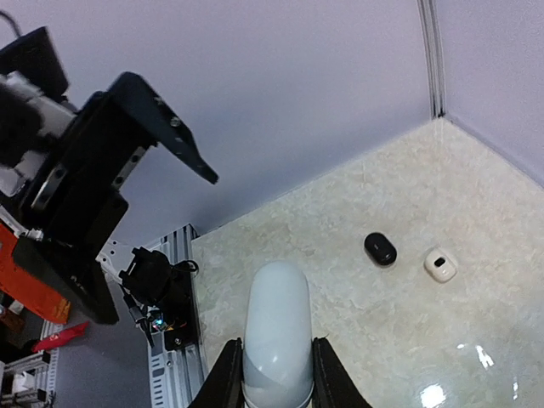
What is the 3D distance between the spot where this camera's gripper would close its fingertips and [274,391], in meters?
0.023

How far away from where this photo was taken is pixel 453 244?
1.361 ft

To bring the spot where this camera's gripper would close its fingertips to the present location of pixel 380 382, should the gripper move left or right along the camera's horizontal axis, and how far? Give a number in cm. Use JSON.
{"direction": "right", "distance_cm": 14.3}

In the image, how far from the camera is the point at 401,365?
0.325 m

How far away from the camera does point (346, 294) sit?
0.436m

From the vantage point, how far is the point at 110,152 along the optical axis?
0.549 ft

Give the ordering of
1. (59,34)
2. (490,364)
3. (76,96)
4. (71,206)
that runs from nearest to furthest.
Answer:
(71,206) → (490,364) → (59,34) → (76,96)

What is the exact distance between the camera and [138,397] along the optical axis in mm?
411

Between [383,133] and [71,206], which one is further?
[383,133]

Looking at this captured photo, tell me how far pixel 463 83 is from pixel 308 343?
712 millimetres

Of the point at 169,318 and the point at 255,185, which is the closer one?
the point at 169,318

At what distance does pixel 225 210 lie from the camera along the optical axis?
702 millimetres

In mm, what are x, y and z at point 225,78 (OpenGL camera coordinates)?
(-90, 235, -510)

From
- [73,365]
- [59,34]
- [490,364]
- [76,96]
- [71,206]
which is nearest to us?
[71,206]

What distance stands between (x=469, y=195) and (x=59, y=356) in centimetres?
101.3

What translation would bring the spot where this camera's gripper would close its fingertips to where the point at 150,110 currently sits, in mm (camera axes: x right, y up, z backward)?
(-66, 101, -45)

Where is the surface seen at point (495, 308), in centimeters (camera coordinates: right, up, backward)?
(32.2, -15.4, -31.5)

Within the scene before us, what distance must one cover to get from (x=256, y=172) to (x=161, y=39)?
1.157ft

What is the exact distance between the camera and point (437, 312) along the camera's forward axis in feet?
1.163

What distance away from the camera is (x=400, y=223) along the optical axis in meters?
0.486

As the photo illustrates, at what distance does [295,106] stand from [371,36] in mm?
234

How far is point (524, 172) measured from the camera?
0.437 m

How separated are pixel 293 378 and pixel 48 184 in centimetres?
17.6

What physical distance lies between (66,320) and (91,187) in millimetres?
710

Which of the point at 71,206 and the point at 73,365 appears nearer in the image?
the point at 71,206

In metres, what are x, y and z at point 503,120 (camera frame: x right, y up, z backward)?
(0.495, 0.177, -0.469)

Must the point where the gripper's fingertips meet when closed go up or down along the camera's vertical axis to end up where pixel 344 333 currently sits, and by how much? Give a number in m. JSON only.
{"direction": "down", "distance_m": 0.141}
